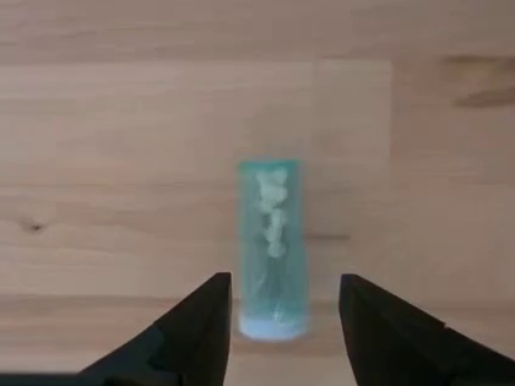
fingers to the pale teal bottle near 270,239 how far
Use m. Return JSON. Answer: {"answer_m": 0.047}
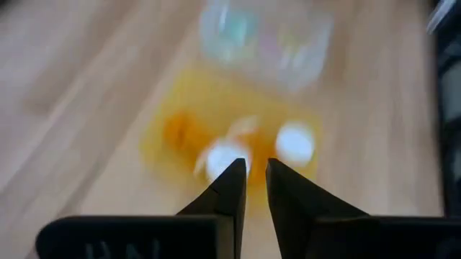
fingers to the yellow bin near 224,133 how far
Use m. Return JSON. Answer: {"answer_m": 0.201}
